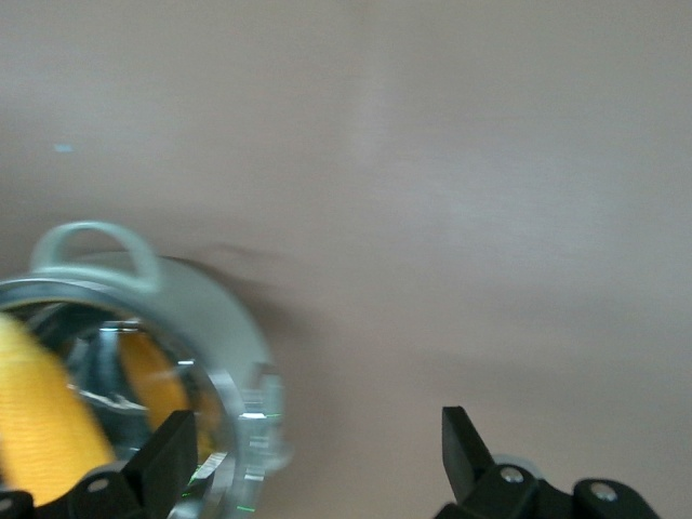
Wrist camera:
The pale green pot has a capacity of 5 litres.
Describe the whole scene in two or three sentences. A pale green pot with a loop handle and a shiny metal interior sits at the left on a plain, light greyish-beige surface, with a yellow corn cob in or over it. Two black gripper fingers reach in from the bottom edge. The pot and cob look blurred, and most of the surface to the right is empty.
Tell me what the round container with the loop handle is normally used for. Cooking food
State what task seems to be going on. Putting corn in a pot or taking it out
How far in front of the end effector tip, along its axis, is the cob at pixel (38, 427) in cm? 8.1 cm
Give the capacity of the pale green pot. 5 litres
